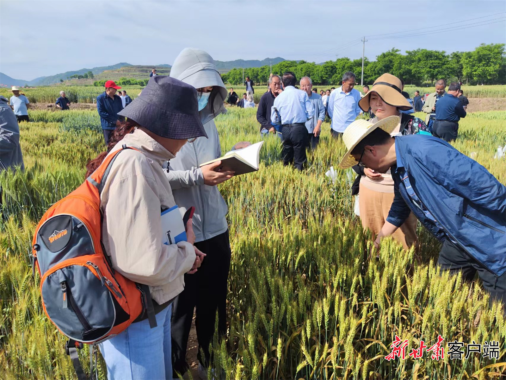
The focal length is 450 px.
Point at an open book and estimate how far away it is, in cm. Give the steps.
Position in the image: (240, 160)
Edges: (200, 166), (258, 154)
Apparent size = √((258 - 200)² + (166 - 154)²) = 59 px
Real size ≈ 26.9 cm
Distance = focal length · real size / apparent size = 450 · 26.9 / 59 = 205.2 cm
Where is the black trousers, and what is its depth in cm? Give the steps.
Position in the image: (204, 301)
Edges: (176, 378), (227, 230)
Apparent size = √((227 - 176)² + (378 - 230)²) = 157 px
Real size ≈ 77.3 cm
Distance = focal length · real size / apparent size = 450 · 77.3 / 157 = 221.6 cm
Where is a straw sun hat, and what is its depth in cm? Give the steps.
Position in the image: (361, 133)
Edges: (339, 164), (398, 116)
Apparent size = √((398 - 339)² + (164 - 116)²) = 76 px
Real size ≈ 41.1 cm
Distance = focal length · real size / apparent size = 450 · 41.1 / 76 = 243.4 cm
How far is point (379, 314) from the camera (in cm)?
196.4
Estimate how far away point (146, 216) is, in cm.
142.3
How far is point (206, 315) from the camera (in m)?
2.304
